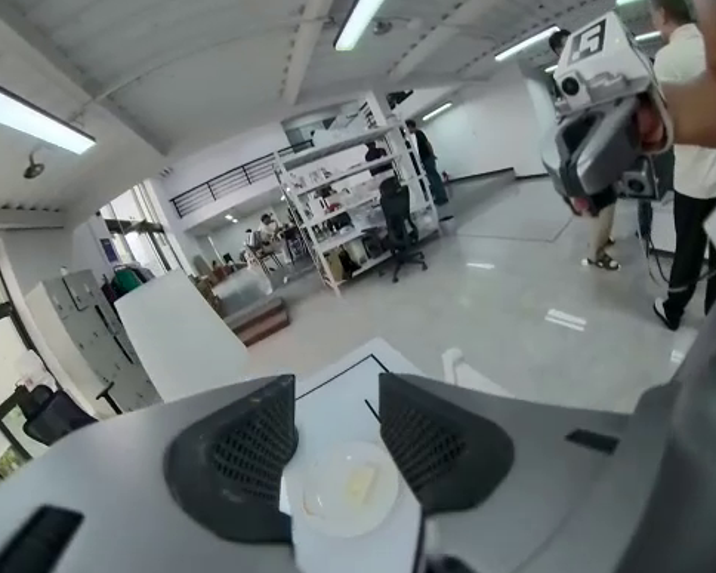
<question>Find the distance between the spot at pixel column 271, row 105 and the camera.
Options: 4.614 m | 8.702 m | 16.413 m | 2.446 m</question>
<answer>2.446 m</answer>
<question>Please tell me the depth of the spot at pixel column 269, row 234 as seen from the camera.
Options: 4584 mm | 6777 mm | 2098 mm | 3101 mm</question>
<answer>4584 mm</answer>
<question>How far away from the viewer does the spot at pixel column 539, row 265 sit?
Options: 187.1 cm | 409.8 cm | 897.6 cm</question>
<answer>187.1 cm</answer>
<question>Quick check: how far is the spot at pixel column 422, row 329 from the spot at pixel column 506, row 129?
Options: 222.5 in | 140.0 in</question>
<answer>222.5 in</answer>
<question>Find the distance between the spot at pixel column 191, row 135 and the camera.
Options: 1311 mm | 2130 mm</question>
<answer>2130 mm</answer>
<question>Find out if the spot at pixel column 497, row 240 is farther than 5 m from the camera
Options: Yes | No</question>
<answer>No</answer>
